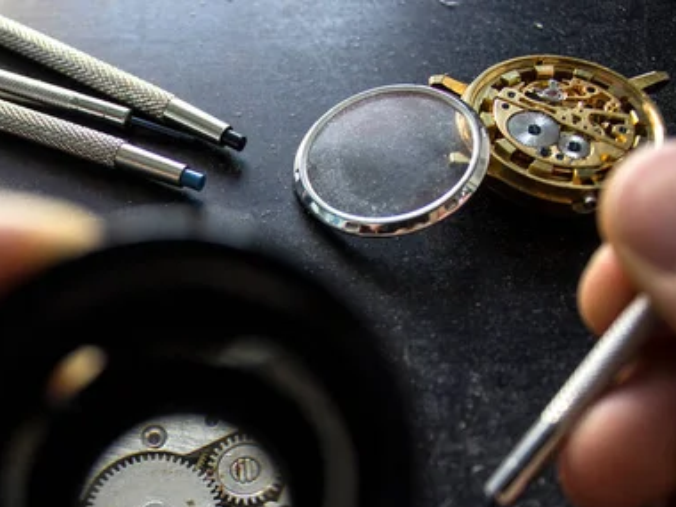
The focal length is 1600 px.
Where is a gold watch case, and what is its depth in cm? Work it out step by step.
Location: (559, 127)
Edge pixels: (429, 82), (664, 130)
Size in pixels = √((664 − 429)² + (130 − 82)²) = 240 px
True size ≈ 4.2 cm
Distance = focal length × true size / size in pixels = 1600 × 4.2 / 240 = 28.0 cm
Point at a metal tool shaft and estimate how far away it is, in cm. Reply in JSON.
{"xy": [22, 123], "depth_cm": 28.9}
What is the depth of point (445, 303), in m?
0.271
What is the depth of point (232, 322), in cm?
23.4
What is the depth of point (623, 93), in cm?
28.4
